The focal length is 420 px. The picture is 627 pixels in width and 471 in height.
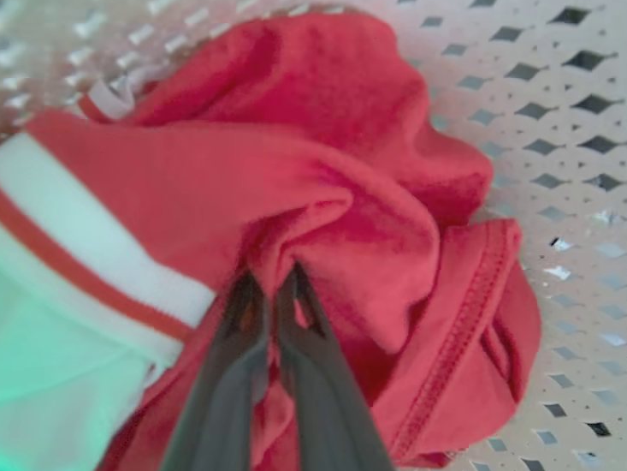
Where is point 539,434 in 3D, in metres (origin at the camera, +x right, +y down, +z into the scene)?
(0.093, 0.083, 0.181)

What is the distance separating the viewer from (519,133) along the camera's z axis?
0.131 metres

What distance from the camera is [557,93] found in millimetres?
116

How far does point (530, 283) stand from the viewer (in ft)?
0.536

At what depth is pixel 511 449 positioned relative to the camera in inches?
7.28

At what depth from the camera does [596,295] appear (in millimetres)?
151

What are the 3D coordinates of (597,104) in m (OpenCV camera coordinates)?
(0.072, -0.033, 0.113)

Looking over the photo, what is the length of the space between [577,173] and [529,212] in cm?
2.2

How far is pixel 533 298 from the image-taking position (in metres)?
0.161

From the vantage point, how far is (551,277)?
0.159 m

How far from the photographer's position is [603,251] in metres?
0.140

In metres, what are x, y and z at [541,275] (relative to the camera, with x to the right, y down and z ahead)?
(0.082, 0.014, 0.160)

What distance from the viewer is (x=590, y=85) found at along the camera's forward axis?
0.362ft
